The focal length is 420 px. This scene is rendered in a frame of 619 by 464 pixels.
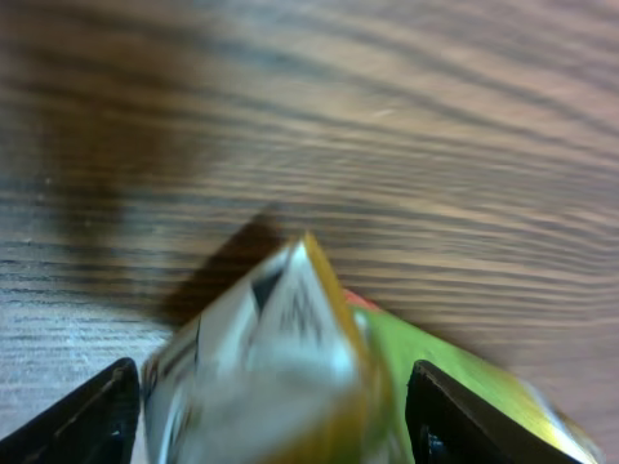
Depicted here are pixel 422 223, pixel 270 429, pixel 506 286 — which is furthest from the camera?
pixel 506 286

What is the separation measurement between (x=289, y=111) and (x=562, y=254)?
11.7 centimetres

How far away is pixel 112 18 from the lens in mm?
78

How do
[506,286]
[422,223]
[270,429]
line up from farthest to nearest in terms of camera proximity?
[506,286] > [422,223] > [270,429]

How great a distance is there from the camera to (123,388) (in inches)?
3.25

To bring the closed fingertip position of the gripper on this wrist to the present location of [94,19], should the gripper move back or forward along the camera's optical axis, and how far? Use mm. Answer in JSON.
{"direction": "back", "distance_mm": 18}

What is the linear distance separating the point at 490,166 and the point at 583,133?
0.034 metres

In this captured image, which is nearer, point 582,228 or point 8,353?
point 8,353

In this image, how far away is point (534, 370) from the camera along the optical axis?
0.594ft

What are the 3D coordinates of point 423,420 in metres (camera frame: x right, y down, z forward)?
(0.023, 0.038, 0.086)

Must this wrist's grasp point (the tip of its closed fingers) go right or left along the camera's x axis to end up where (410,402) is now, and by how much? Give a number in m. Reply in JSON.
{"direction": "right", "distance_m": 0.031}

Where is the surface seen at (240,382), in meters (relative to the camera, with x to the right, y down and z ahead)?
(-0.015, 0.032, 0.087)

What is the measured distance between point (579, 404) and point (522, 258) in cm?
10.5

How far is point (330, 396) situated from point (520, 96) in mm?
96

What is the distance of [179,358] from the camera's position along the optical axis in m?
0.098

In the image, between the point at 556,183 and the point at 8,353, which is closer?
the point at 8,353

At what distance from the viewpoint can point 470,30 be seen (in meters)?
0.108

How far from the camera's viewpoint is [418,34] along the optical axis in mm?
103

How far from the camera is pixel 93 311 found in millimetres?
100

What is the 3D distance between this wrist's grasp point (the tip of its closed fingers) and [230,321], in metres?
0.017

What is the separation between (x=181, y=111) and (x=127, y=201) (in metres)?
0.024

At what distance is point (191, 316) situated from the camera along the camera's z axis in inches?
4.38

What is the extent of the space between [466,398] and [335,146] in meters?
0.063

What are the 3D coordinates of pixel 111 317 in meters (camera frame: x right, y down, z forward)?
(-0.051, 0.022, 0.103)

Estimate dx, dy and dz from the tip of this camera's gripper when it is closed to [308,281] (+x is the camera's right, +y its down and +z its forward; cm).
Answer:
(0.8, -2.3, 0.4)

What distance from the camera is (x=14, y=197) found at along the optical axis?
0.084 meters

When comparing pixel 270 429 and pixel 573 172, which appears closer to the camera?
pixel 270 429
